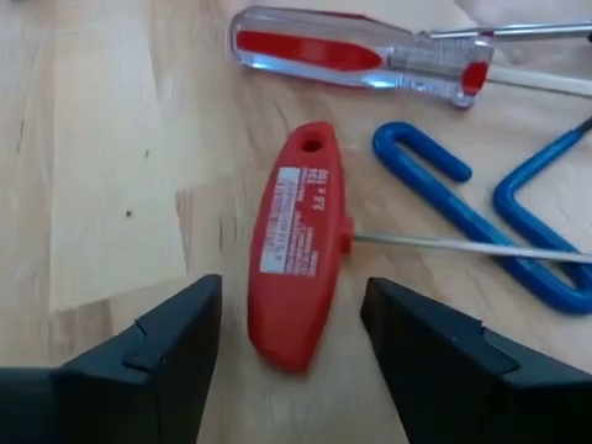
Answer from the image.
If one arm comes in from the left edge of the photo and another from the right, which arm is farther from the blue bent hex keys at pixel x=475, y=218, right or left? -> left
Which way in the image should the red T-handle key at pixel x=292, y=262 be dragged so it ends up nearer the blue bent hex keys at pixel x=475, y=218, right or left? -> right
